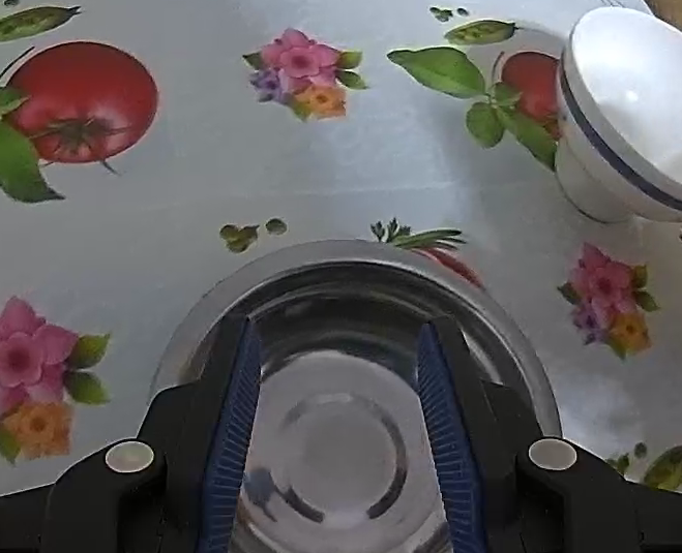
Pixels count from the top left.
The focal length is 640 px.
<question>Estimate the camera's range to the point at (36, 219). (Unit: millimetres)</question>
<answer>217 mm from the camera.</answer>
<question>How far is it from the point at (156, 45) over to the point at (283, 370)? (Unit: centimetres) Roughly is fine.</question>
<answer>Somewhere around 16 cm.</answer>
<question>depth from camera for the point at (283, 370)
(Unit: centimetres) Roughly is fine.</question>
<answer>It's 22 cm away.</answer>
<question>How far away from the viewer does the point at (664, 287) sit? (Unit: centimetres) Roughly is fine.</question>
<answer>Maybe 29 cm.</answer>
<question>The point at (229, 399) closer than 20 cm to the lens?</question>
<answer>Yes</answer>
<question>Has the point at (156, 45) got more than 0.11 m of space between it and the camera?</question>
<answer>Yes</answer>
